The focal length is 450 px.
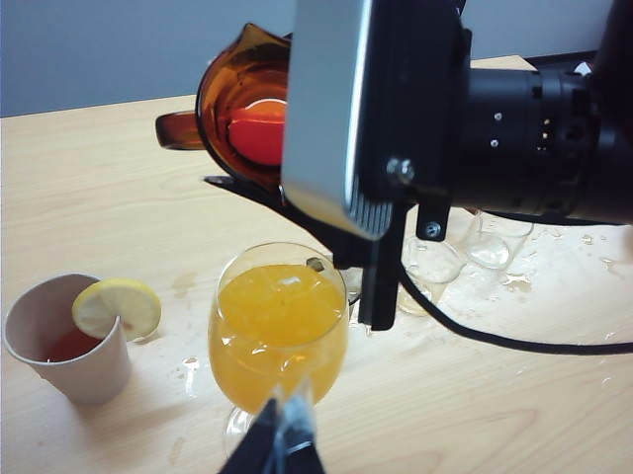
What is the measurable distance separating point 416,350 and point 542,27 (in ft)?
8.40

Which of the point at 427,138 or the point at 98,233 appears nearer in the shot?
the point at 427,138

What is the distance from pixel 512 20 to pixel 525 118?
2514 millimetres

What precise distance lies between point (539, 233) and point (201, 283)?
1.339ft

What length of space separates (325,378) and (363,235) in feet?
0.47

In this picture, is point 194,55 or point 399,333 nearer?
point 399,333

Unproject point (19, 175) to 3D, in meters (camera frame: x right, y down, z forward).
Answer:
(-0.358, -0.074, 0.528)

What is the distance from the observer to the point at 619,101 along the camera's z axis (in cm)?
16.2

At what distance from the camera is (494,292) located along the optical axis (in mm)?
488

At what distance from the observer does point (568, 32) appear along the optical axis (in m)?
2.51

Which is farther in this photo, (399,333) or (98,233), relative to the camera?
(98,233)

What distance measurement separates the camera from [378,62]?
10.3cm

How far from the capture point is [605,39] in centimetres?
16.8

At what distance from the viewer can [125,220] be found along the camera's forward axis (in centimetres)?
50.0

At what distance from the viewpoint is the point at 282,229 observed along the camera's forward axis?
0.52m

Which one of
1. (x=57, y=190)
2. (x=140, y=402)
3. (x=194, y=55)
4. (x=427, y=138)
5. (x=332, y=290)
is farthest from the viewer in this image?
(x=194, y=55)

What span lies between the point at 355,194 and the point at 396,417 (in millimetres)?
330

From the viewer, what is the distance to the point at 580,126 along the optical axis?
16.9 centimetres

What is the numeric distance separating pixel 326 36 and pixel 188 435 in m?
0.34

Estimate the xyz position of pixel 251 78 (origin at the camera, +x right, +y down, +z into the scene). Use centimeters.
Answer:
(-3.1, -6.8, 19.0)

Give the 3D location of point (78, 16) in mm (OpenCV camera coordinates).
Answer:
(-777, -702, 1420)

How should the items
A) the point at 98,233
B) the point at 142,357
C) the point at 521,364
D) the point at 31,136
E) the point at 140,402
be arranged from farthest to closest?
the point at 31,136 > the point at 98,233 > the point at 521,364 > the point at 142,357 > the point at 140,402

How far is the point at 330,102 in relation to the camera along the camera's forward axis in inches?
4.26
